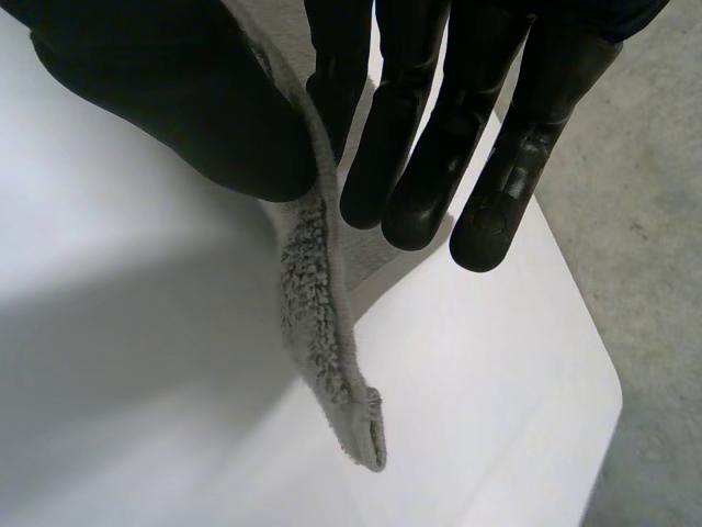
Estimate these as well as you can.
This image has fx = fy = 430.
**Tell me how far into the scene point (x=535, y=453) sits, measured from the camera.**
approximately 17.3 inches

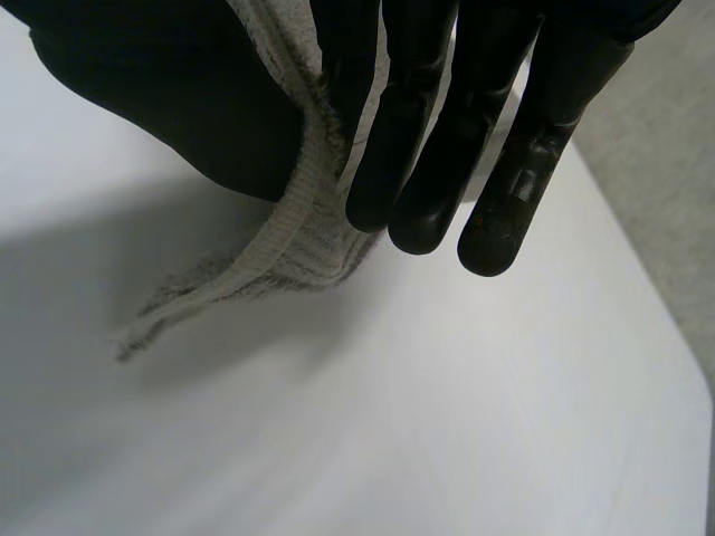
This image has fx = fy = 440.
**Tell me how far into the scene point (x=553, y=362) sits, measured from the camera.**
approximately 12.9 inches

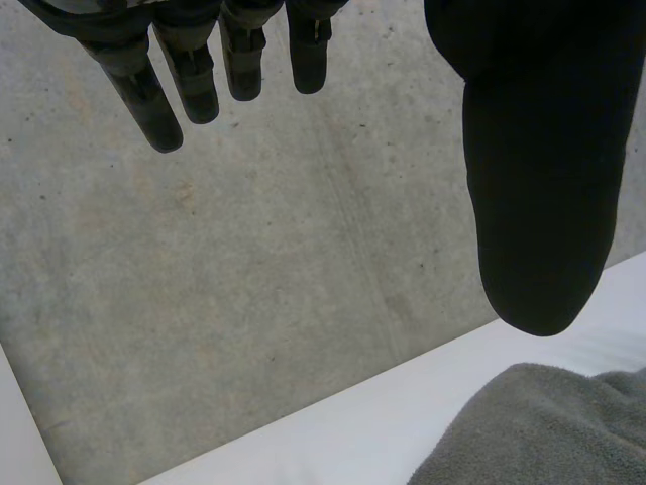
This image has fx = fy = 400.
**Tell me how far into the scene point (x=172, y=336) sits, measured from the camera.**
approximately 25.0 inches

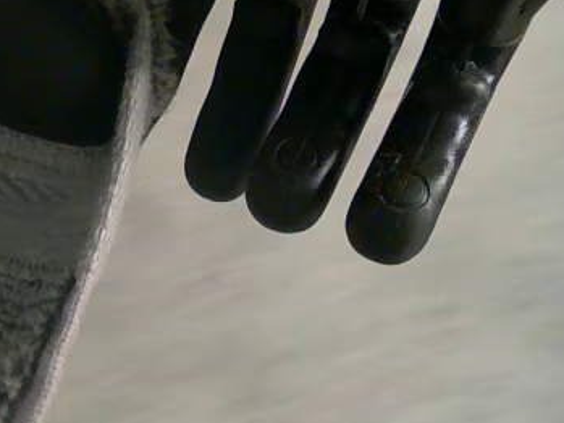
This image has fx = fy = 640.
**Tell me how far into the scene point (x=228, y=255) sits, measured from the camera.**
approximately 23.0 inches

